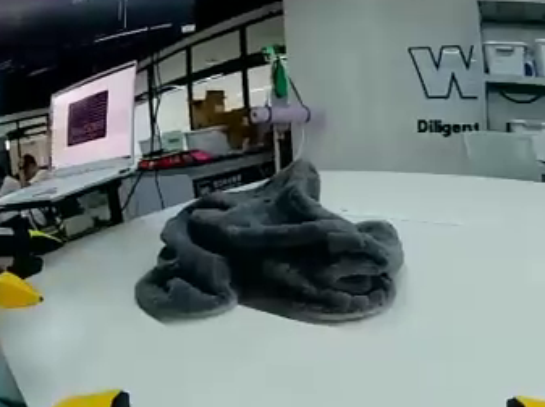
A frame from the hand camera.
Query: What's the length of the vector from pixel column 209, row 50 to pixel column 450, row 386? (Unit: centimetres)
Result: 457.4
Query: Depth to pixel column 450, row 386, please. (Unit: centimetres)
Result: 18.0
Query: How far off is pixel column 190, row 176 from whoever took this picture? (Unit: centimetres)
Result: 233.2
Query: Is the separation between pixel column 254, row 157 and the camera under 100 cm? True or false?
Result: false
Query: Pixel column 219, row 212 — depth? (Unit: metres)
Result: 0.392
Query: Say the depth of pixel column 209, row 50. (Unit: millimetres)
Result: 4114
